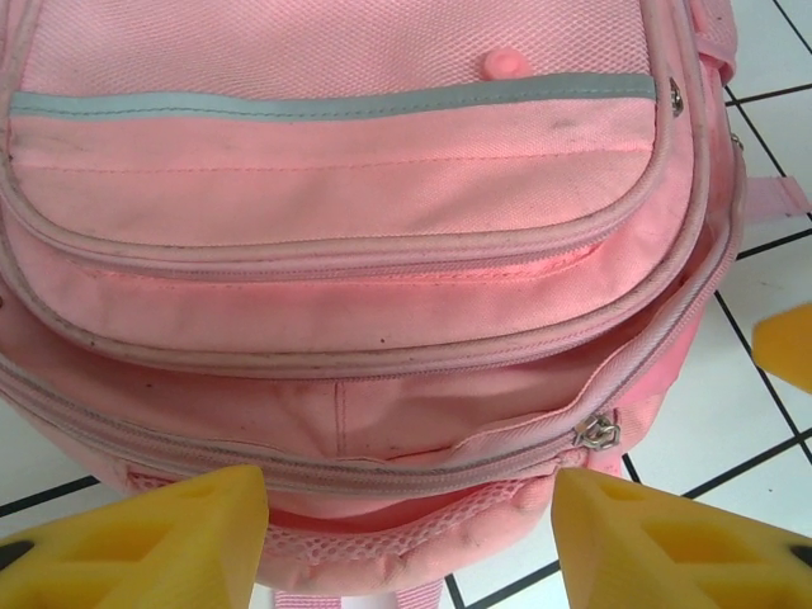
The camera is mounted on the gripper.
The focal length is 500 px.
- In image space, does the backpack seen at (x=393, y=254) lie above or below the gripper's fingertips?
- Above.
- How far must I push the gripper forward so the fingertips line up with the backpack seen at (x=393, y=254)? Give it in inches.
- 2.7 in.
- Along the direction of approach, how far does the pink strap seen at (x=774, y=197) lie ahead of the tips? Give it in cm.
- 24.5 cm.
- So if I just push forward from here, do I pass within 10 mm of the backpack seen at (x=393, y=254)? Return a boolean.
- False
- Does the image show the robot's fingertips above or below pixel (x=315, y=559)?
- Above.
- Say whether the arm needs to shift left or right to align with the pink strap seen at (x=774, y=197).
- Right.
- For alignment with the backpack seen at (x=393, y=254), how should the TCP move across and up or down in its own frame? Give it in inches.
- Left by 0.2 in, up by 0.8 in.
